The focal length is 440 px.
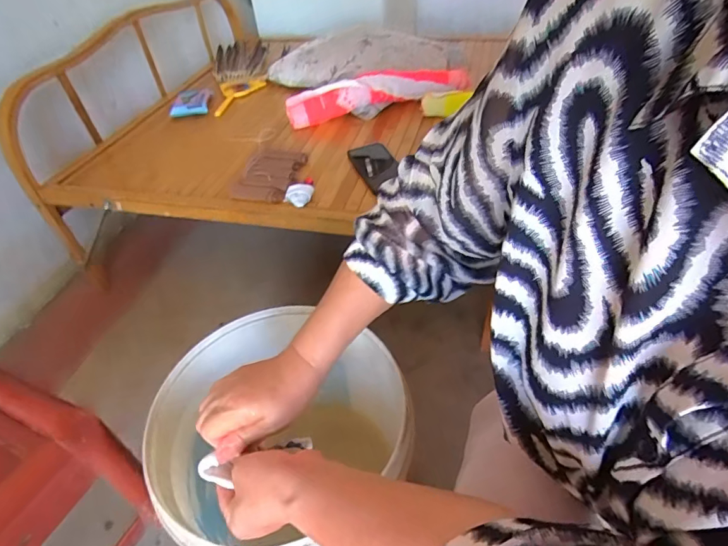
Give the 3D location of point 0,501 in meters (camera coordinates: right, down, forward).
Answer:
(-0.387, 0.244, 0.467)

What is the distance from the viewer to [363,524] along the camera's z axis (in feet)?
0.887

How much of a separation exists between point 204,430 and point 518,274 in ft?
0.971

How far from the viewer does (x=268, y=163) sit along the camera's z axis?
0.878m

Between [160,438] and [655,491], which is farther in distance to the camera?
[160,438]

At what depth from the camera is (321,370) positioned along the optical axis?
0.402 m

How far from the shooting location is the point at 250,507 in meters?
0.339

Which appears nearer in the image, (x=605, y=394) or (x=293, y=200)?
(x=605, y=394)

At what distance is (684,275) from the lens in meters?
0.178

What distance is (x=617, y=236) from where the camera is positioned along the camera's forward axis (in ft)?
0.663

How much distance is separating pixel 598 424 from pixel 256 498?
0.251m

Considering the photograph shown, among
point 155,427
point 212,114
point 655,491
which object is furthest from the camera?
point 212,114

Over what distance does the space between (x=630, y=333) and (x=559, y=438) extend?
0.336ft

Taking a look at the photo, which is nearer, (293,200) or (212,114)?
(293,200)

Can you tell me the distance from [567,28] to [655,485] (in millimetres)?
212

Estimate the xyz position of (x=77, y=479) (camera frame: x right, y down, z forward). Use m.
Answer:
(-0.346, 0.250, 0.530)

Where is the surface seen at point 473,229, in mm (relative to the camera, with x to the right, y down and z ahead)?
(83, -33, 330)

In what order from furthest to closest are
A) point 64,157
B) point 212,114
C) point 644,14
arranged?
1. point 212,114
2. point 64,157
3. point 644,14

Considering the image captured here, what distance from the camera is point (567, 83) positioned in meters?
0.206

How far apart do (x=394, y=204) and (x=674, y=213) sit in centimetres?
25.1

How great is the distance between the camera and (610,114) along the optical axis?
0.190 meters

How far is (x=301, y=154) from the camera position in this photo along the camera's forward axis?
3.000ft

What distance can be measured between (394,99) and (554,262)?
88.7 cm
